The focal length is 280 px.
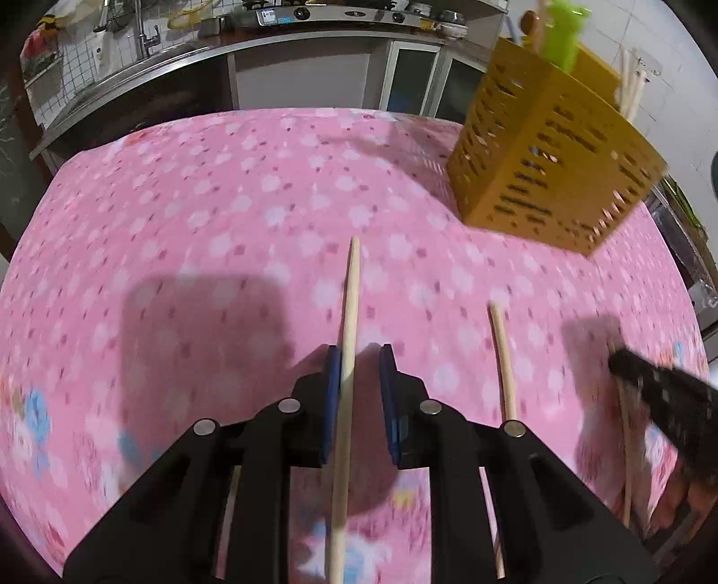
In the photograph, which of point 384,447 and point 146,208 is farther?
point 146,208

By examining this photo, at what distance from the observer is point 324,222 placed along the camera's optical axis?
16.6 cm

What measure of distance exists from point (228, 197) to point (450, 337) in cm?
16.5

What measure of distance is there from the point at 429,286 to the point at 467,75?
1.234 m

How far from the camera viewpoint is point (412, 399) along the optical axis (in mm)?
85

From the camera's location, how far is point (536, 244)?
0.627ft

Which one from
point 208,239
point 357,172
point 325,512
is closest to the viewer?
point 325,512

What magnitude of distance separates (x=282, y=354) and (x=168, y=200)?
14.5cm

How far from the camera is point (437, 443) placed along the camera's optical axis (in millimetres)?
63

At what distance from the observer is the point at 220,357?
11.8 cm

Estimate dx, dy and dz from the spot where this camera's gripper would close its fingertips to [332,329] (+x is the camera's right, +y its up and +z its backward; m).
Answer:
(-0.013, 0.014, -0.003)

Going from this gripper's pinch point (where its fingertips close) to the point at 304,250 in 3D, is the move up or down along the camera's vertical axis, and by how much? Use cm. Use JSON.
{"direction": "up", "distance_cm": 5.5}

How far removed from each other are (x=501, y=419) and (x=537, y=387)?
3.3cm

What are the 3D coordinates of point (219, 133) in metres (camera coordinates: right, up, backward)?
(-0.130, 0.143, -0.207)

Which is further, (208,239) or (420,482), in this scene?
(208,239)

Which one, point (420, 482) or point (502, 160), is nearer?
point (420, 482)

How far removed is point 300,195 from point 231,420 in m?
0.140

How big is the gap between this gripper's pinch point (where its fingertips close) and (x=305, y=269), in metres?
0.055

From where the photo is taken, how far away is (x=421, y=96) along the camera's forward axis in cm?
107.4

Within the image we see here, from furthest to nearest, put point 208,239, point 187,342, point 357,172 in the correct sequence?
1. point 357,172
2. point 208,239
3. point 187,342

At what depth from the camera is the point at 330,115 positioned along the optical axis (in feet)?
0.772

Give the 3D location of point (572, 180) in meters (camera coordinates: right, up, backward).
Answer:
(0.144, 0.071, -0.135)

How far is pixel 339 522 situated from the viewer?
0.088m

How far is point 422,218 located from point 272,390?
0.139 m

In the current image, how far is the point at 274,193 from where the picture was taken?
6.83 inches

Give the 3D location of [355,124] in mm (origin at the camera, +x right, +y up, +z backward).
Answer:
(-3, 153, -231)

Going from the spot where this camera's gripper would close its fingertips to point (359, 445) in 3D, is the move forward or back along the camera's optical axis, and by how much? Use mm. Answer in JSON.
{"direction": "back", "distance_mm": 22}
